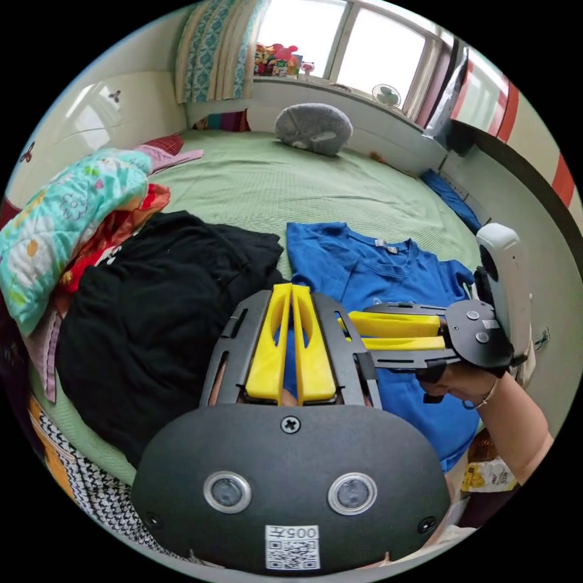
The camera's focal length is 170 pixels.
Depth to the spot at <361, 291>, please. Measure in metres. 0.325 metres.
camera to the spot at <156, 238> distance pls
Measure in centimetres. 28.9 centimetres.
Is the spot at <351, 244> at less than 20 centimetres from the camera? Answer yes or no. No.
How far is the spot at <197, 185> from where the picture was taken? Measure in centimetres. 46.7 centimetres.
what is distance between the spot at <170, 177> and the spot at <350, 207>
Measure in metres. 0.724 metres.
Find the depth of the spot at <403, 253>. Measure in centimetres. 42.1 centimetres.
